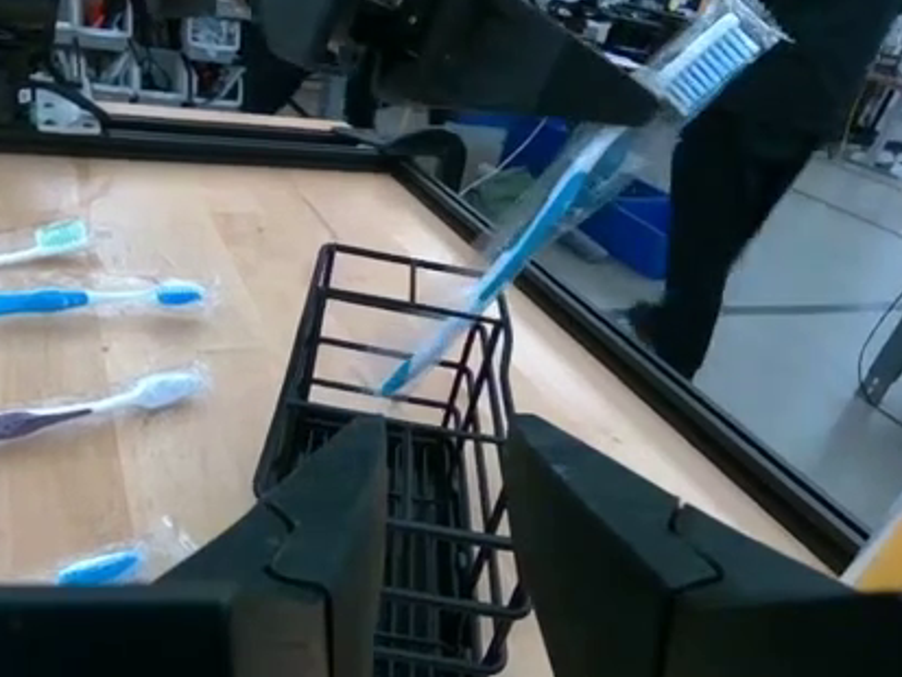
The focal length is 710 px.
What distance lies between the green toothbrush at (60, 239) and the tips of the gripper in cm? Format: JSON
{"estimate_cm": 41.4}
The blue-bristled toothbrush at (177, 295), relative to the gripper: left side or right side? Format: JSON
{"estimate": "left"}
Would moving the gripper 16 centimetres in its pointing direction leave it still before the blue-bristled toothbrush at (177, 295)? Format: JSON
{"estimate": true}
